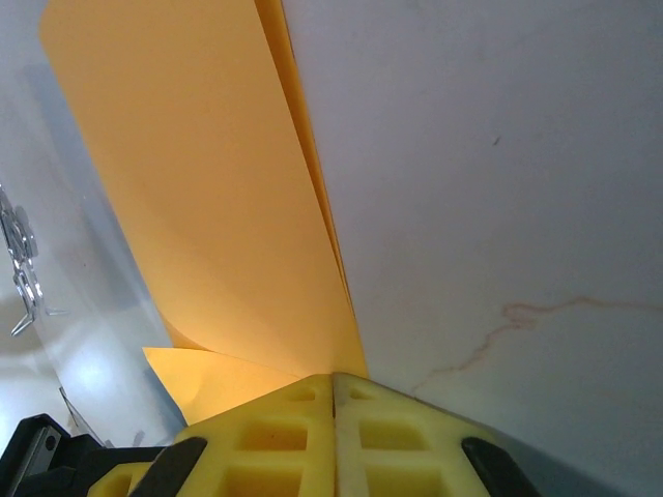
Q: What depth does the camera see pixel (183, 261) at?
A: It's 119 mm away.
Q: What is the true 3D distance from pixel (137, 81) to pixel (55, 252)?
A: They're about 236 mm apart.
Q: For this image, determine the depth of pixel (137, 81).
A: Roughly 98 mm.
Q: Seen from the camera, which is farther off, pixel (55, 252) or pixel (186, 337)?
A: I think pixel (55, 252).
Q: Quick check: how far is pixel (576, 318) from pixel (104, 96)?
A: About 126 mm apart.
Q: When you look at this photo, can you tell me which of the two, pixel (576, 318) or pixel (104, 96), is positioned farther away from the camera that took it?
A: Pixel (104, 96) is more distant.
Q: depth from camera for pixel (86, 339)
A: That's 317 mm.
